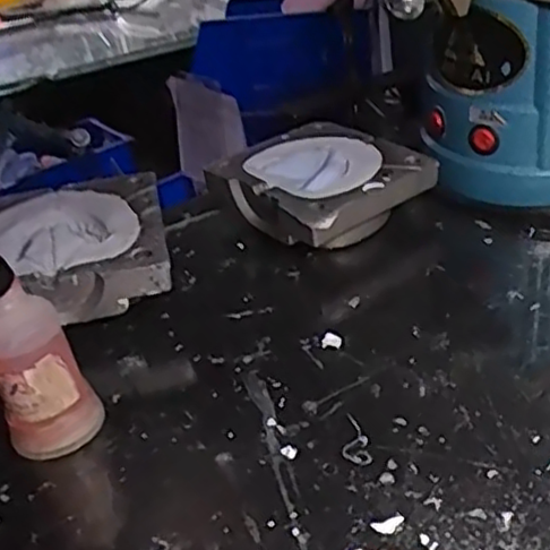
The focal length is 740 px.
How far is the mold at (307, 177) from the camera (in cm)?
51.9
